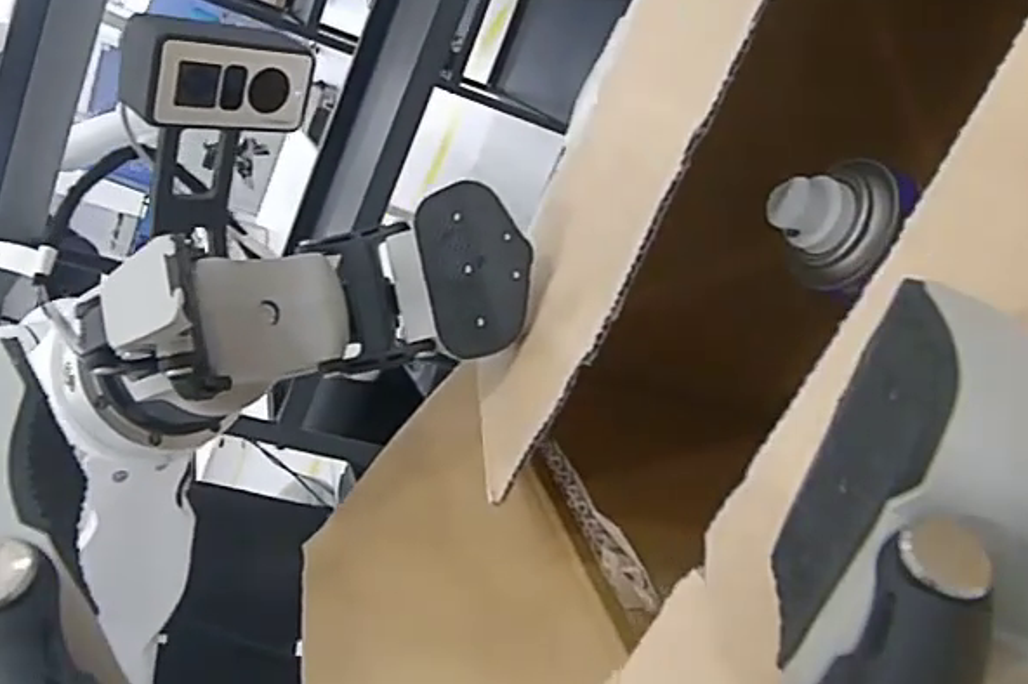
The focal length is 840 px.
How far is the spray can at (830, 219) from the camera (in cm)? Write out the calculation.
Physical size ≈ 4.0 cm
Endpoints: (796, 272), (870, 160)
Apparent size = √((870 - 796)² + (272 - 160)²) = 134 px
Depth = focal length · physical size / apparent size = 840 · 4.0 / 134 = 25.1 cm
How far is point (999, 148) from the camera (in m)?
0.136
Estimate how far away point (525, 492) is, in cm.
26.1
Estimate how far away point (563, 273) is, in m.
0.271
